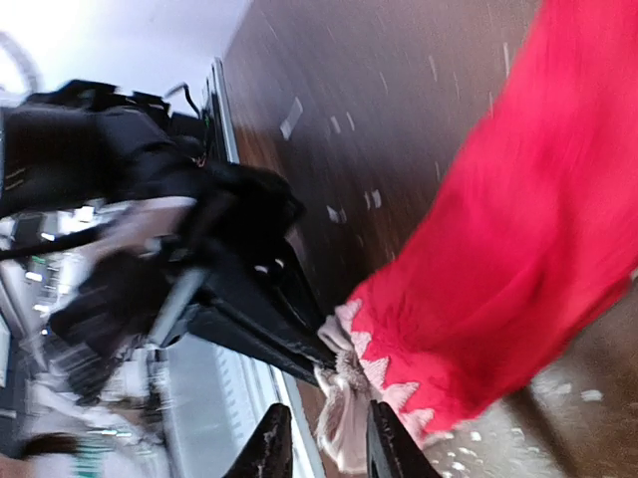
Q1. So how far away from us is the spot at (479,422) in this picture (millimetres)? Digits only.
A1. 109

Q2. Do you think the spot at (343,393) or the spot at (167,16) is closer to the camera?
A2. spot at (343,393)

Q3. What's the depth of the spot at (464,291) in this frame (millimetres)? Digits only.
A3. 114

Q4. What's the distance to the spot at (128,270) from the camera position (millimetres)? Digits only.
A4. 89

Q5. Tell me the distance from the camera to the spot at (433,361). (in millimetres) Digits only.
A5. 116

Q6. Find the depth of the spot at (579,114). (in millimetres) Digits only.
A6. 78

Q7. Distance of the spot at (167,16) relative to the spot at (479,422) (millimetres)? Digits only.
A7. 659

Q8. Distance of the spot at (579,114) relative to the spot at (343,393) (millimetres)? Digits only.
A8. 141

